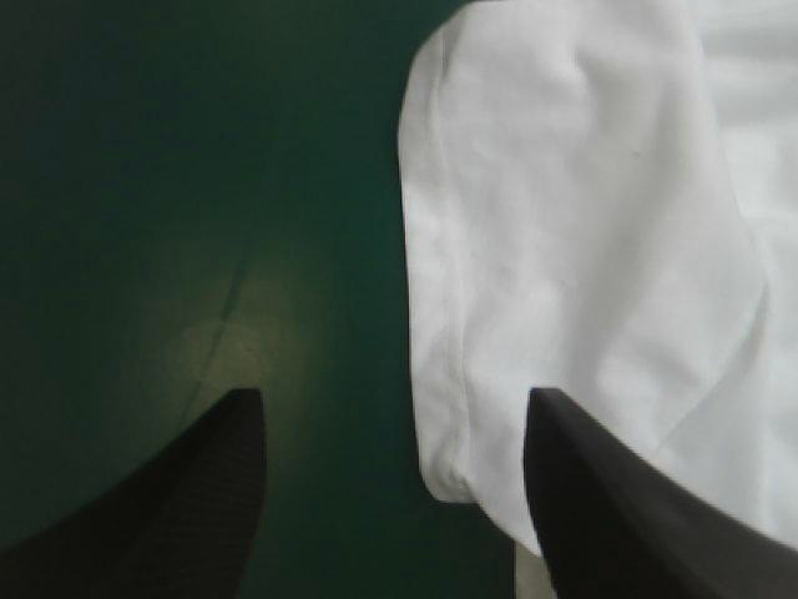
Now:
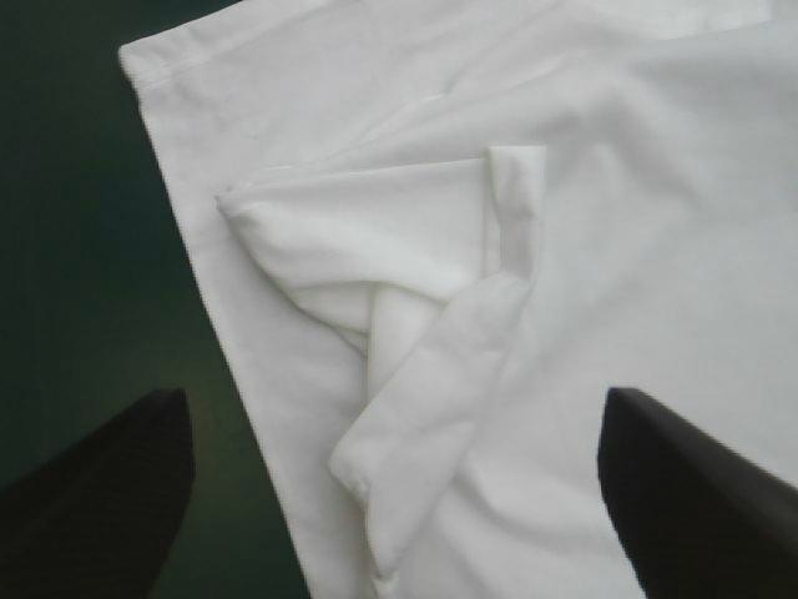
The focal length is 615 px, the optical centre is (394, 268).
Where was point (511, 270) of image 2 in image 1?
out of view
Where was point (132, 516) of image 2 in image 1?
on the gripper
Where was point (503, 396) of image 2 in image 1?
out of view
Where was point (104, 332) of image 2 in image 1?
[345, 151]
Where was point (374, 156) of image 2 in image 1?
[755, 36]
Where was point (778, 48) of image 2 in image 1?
out of view
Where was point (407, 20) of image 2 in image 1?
out of view
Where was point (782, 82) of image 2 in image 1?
out of view
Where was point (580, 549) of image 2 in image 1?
out of view
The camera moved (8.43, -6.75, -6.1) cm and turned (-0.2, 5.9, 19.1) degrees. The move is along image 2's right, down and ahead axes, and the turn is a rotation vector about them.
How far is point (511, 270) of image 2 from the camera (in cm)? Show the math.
Same point in image 1: out of view, so can't triangulate
Depth ≈ 30.1 cm
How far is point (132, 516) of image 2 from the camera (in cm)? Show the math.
Same point in image 1: it moves with the camera, so can't triangulate
Depth ≈ 9.6 cm
